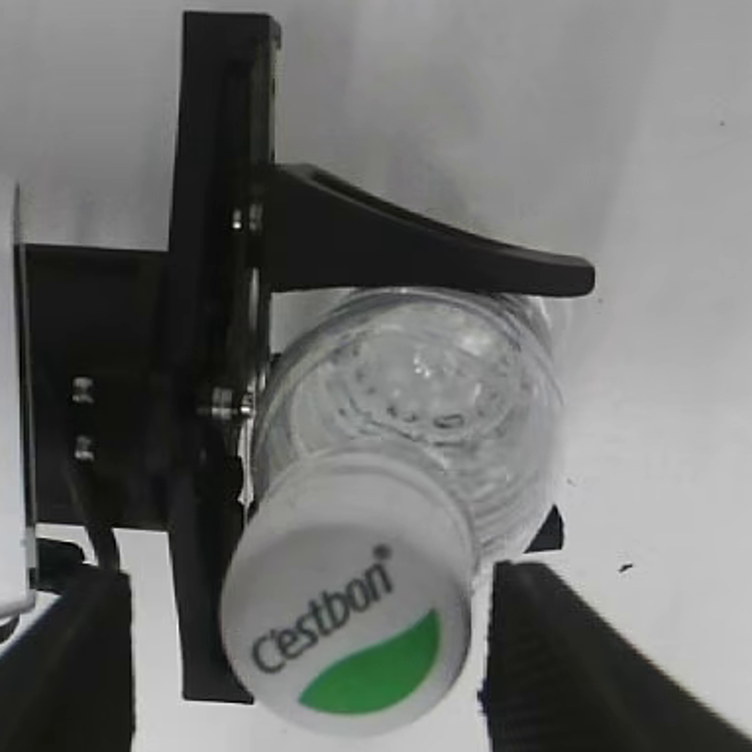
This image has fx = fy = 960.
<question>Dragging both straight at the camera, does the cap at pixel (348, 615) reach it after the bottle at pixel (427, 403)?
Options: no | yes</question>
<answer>no</answer>
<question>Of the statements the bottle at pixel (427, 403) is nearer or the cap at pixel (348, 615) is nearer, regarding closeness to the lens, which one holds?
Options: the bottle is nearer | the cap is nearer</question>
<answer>the cap is nearer</answer>
